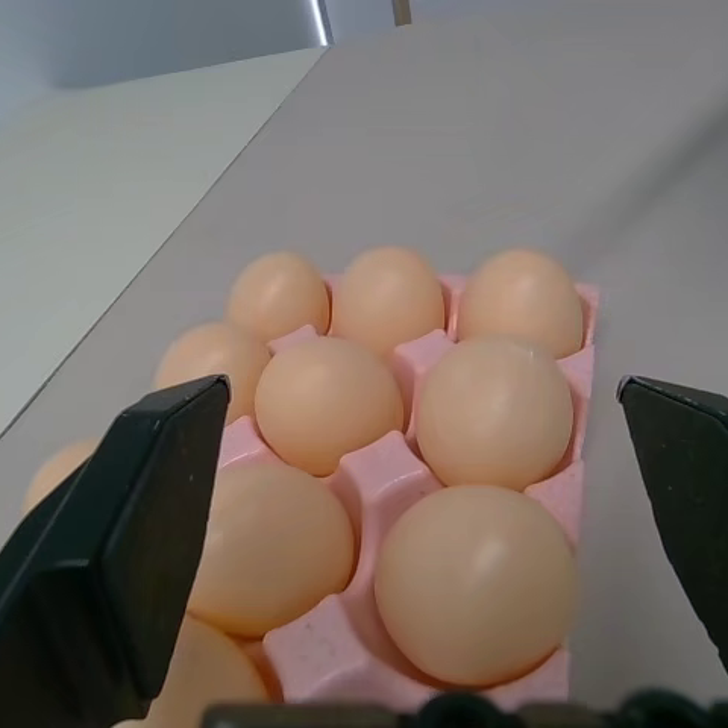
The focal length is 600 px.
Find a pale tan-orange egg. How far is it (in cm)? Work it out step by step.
Pixel: (475, 572)
Edges: (375, 586), (575, 586)
Apparent span = 575 - 375 = 200 px
Actual span ≈ 3.9 cm
Depth = focal length × actual span / apparent span = 600 × 3.9 / 200 = 11.7 cm
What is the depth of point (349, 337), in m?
0.191
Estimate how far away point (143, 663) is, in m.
0.066
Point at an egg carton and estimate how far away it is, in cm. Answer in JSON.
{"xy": [332, 655], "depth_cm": 11.2}
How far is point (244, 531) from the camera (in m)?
0.123
